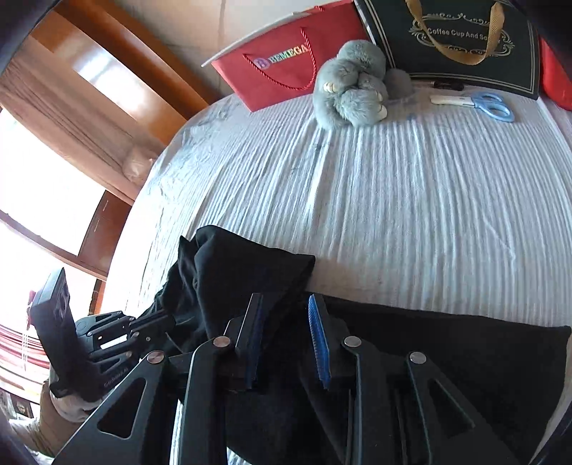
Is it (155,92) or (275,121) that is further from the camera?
(155,92)

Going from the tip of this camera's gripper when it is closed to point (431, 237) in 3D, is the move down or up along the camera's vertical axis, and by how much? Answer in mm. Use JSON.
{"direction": "up", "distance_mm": 41}

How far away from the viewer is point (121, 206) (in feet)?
4.311

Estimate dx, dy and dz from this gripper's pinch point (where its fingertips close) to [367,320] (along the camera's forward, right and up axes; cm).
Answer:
(1.2, 5.7, -1.9)

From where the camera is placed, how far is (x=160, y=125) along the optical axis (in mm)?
797

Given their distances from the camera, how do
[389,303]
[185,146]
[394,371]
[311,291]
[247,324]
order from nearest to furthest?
[394,371], [247,324], [389,303], [311,291], [185,146]

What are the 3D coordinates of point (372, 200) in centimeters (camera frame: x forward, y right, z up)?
(19.8, 8.4, 4.1)

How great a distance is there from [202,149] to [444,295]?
521 mm

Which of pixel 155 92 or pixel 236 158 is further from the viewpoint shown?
pixel 155 92

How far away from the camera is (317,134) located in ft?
0.898

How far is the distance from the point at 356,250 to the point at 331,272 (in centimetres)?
2.9

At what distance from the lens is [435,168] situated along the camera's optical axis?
17.3 cm

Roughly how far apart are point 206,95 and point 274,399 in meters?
0.941

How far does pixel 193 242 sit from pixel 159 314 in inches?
3.66

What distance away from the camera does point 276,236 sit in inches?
9.43

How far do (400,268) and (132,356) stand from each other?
0.251m

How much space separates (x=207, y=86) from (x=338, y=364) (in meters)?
0.979

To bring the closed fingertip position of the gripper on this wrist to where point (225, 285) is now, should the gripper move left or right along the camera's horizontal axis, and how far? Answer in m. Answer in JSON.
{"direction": "left", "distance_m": 0.054}

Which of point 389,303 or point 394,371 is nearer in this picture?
point 394,371

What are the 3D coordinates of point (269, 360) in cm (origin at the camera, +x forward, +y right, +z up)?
(16.4, -1.3, -9.7)

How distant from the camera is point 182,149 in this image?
0.543 metres

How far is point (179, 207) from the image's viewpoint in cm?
39.2

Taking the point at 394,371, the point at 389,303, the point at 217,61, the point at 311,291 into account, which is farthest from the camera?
the point at 217,61

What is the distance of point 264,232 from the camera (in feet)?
0.823

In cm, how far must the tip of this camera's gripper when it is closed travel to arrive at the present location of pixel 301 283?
5.9

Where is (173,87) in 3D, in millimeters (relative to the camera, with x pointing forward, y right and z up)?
(627, -437, 608)

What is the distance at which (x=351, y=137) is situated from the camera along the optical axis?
243 millimetres
